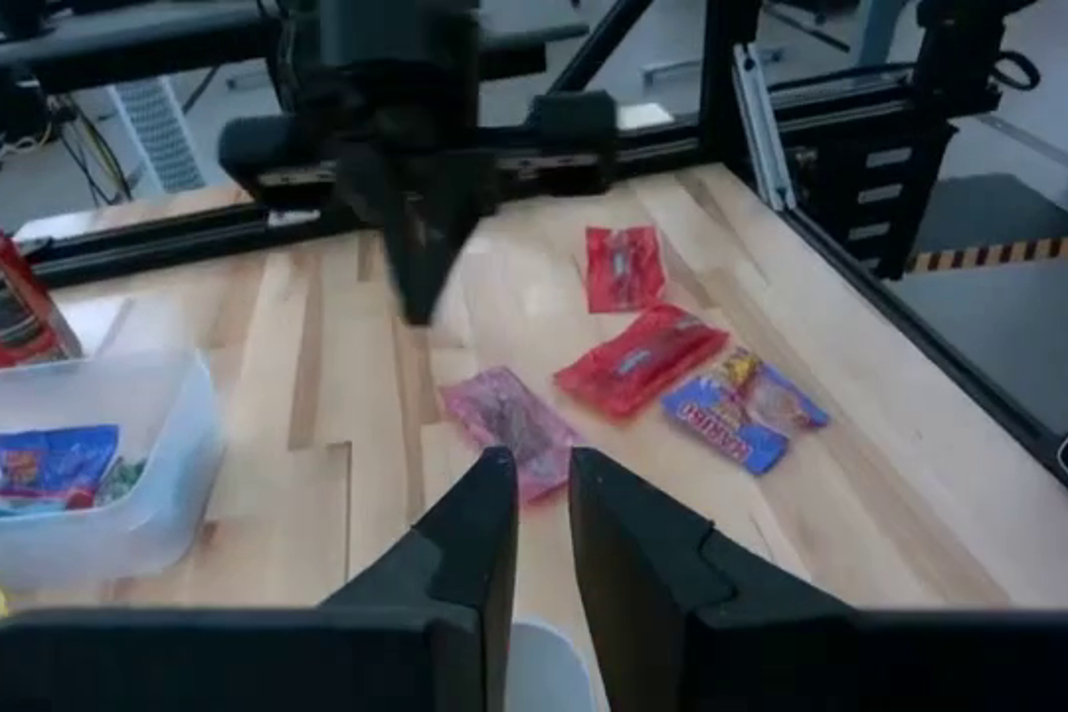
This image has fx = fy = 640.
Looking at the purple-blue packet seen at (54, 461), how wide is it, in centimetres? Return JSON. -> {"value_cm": 4.3}
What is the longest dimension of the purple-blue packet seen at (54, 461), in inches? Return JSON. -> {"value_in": 2.6}
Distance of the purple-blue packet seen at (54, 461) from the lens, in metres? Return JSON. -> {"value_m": 0.387}
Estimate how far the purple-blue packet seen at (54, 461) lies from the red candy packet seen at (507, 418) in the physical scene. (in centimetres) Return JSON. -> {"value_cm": 27.8}
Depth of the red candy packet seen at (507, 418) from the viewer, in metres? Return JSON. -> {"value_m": 0.401}
